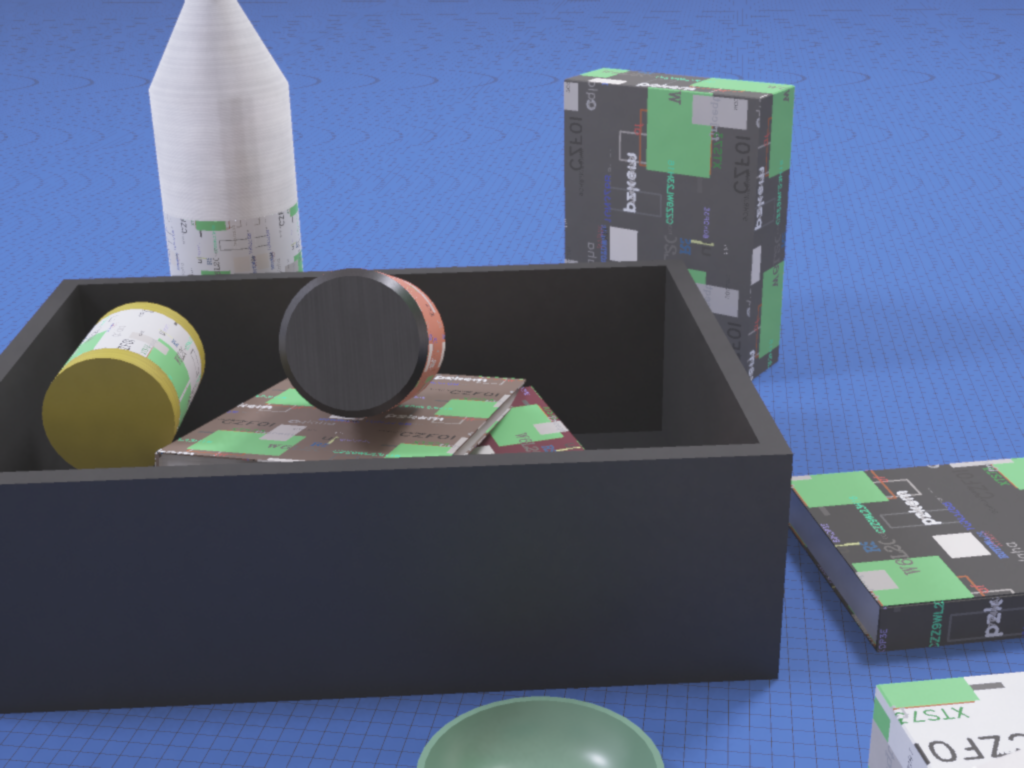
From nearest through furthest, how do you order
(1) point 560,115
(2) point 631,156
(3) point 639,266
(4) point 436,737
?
1. (4) point 436,737
2. (3) point 639,266
3. (2) point 631,156
4. (1) point 560,115

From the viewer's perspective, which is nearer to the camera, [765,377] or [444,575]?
[444,575]

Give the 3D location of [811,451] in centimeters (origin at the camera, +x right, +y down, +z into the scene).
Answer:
(19.7, 4.4, 89.0)

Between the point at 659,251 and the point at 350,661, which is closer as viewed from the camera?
the point at 350,661

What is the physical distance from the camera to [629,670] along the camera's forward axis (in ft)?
2.123

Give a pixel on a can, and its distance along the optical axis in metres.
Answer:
(360,342), 0.661 metres

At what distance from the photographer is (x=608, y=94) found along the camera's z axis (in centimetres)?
98.5

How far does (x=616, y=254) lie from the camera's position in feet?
3.365

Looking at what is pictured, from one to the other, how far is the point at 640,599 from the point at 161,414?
0.836 ft

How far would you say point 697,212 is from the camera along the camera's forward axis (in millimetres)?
974

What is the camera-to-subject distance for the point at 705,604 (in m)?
0.635

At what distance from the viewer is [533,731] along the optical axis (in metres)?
0.597

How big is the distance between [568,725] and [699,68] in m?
1.874

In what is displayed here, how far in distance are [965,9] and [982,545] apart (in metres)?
2.551

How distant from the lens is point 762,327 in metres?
1.000

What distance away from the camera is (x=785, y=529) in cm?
62.2

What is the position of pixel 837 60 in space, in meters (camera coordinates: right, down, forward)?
(0.569, -0.566, 2.366)

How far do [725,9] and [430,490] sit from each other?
2659 mm
